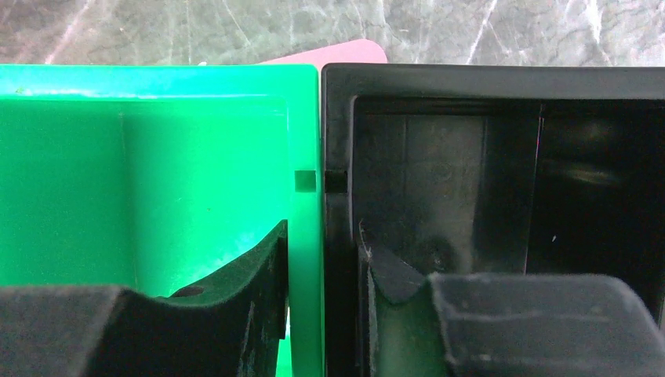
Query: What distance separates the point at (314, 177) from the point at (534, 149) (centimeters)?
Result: Around 13.9 centimeters.
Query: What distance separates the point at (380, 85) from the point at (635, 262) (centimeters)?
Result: Around 11.3 centimeters.
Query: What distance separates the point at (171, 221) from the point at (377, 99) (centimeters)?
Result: Around 14.0 centimeters.
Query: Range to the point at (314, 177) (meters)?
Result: Looks like 0.103 meters.
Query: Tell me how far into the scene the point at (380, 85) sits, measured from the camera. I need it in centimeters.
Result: About 10.2 centimeters.
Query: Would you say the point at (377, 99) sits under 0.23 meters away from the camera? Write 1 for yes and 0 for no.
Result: 1
